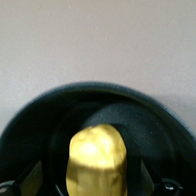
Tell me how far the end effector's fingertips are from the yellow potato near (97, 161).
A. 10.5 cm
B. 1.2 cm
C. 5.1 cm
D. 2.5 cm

B

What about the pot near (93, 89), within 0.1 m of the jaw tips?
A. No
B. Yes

B

